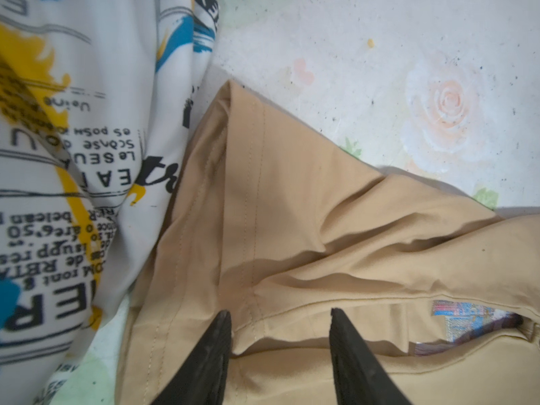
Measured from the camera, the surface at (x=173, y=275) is 0.120 m away.
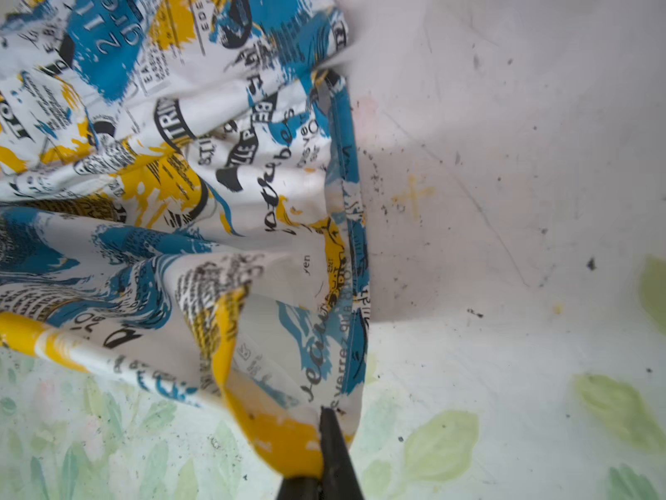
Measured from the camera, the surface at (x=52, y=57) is 0.247 m away.
